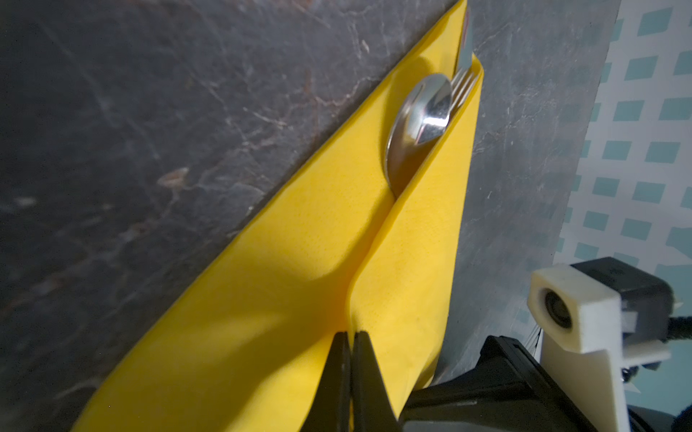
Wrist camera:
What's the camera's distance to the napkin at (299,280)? In this image, the depth of the napkin at (299,280) is roughly 8.4 centimetres.
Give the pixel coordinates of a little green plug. I don't see any little green plug in this image.
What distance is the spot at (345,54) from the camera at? The distance from the camera to the spot at (345,54) comes out to 8.3 centimetres.
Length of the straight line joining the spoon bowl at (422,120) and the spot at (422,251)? As the crow flies, the spoon bowl at (422,120) to the spot at (422,251) is 5.5 centimetres.
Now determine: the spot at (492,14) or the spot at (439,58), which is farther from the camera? Between the spot at (492,14) and the spot at (439,58), the one lying at greater depth is the spot at (492,14).
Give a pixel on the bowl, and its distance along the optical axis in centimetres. I can't find the bowl in this picture.
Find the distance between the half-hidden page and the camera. This photo doesn't show any half-hidden page.
